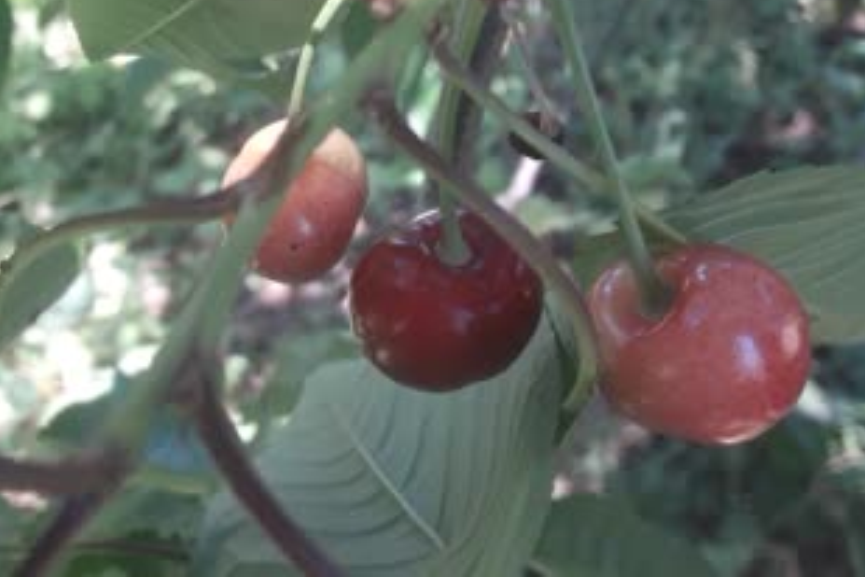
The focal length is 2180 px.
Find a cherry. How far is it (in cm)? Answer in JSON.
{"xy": [704, 345], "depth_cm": 22.0}
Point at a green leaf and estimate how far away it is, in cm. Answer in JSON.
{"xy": [824, 233], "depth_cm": 24.2}
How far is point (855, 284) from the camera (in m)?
0.24
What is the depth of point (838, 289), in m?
0.24
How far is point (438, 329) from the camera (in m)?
0.23
